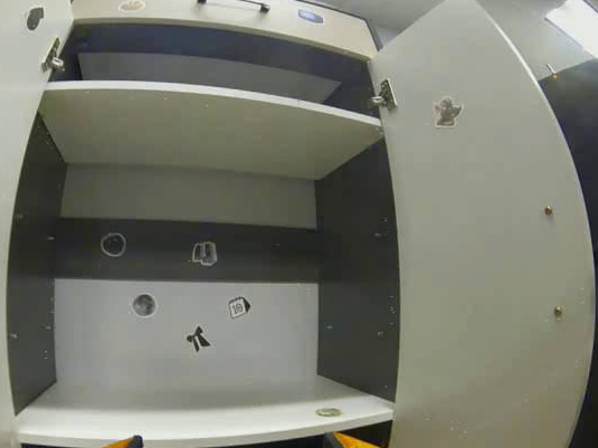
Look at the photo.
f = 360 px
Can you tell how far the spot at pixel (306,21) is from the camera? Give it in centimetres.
53.1 cm.
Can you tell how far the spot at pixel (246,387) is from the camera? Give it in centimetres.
53.3 cm.
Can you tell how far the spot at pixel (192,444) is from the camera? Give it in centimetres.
29.3 cm.
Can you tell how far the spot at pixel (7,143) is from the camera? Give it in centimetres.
25.5 cm.
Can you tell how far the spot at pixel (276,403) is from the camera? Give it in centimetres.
44.9 cm.
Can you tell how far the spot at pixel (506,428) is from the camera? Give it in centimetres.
25.3 cm.
